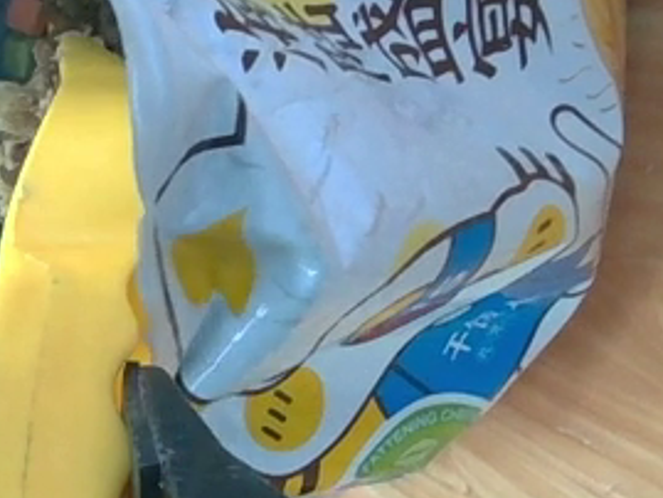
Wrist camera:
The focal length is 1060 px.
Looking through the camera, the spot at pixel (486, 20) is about 0.255 m away.
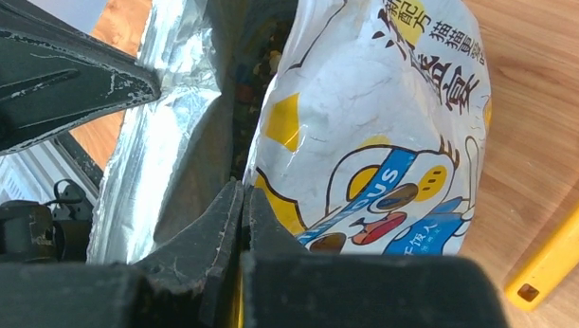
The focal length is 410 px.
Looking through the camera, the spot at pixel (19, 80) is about 0.164 m away.
